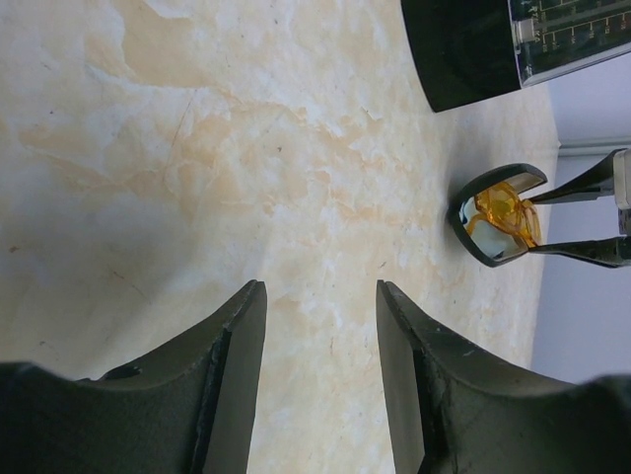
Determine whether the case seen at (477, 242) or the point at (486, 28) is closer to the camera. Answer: The nearer one is the point at (486, 28).
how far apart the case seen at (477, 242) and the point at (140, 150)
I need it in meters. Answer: They're about 0.301 meters apart.
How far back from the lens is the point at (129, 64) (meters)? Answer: It's 0.141 meters away.
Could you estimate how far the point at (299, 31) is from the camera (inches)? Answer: That's 8.1 inches.
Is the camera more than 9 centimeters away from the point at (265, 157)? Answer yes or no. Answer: Yes.
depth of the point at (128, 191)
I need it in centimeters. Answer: 14.3 centimeters, roughly.
